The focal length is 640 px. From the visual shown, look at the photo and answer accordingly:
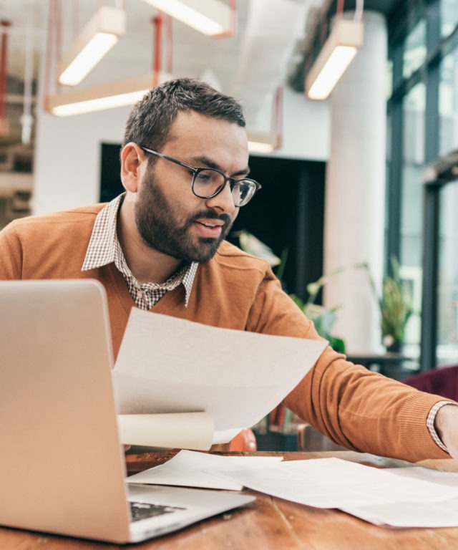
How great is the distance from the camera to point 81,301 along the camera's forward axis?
57cm

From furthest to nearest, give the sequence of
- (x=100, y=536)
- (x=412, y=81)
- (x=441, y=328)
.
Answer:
(x=412, y=81)
(x=441, y=328)
(x=100, y=536)

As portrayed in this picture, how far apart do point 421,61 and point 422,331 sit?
7.99 feet

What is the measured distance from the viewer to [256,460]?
3.29ft

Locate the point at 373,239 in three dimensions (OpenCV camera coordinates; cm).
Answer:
(136, -33, 603)

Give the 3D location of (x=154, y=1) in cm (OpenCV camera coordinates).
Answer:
(-33, -120, 282)

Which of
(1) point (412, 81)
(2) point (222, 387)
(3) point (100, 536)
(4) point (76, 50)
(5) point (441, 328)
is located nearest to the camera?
(3) point (100, 536)

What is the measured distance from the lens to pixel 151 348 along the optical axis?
0.73 metres

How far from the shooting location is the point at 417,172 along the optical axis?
19.4 ft

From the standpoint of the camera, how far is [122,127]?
22.0 ft

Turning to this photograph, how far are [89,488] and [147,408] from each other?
231 millimetres

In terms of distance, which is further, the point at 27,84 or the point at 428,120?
the point at 27,84

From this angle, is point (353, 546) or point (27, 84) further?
point (27, 84)

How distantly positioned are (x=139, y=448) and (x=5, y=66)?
6.27 m

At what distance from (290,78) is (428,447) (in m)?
6.66

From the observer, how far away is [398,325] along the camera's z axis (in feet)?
17.6

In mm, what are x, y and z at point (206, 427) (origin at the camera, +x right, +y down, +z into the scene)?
(-29, 196, 824)

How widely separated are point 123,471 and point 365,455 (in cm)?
67

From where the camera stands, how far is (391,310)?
539 centimetres

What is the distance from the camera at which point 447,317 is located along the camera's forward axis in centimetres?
470

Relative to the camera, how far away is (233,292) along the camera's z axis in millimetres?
1431

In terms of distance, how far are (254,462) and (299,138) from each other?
21.2 feet

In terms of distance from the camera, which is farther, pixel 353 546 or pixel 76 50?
pixel 76 50
